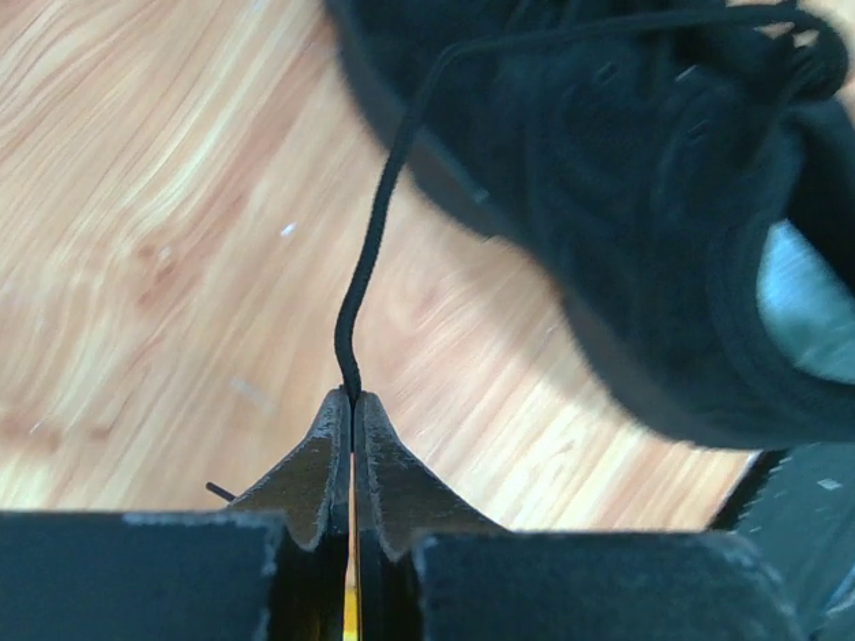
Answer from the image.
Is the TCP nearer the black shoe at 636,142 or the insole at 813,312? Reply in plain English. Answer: Closer one's the black shoe.
